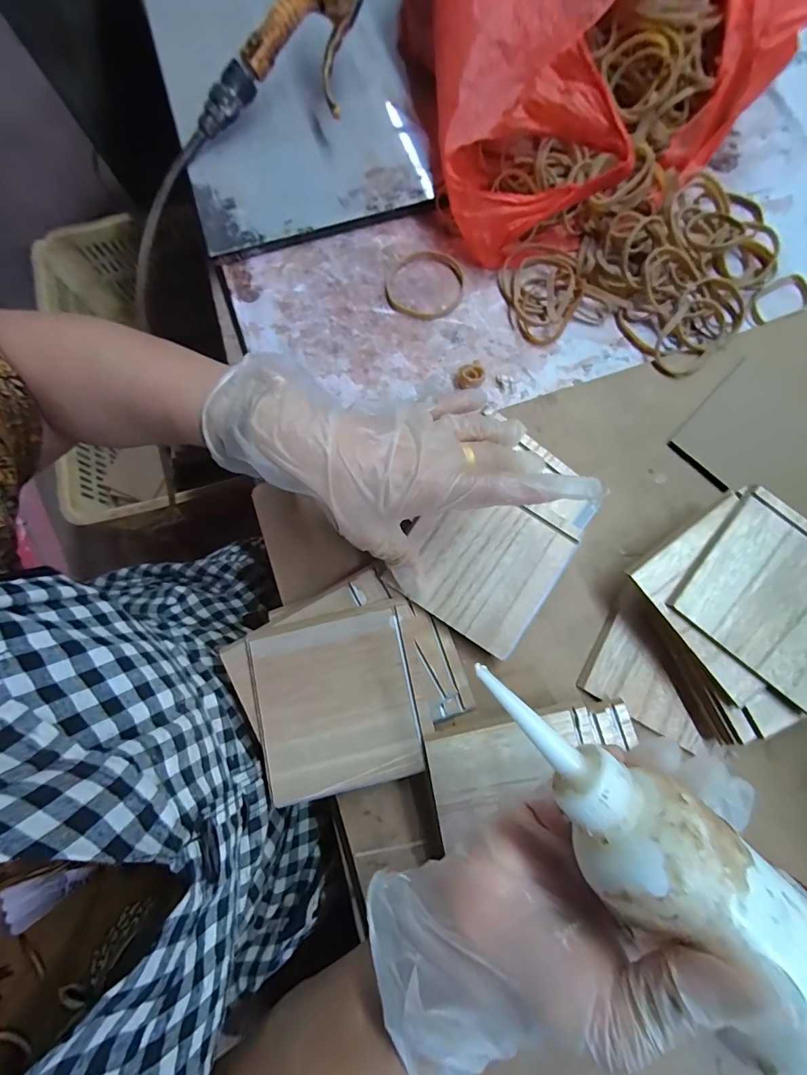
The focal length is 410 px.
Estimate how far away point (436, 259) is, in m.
0.35
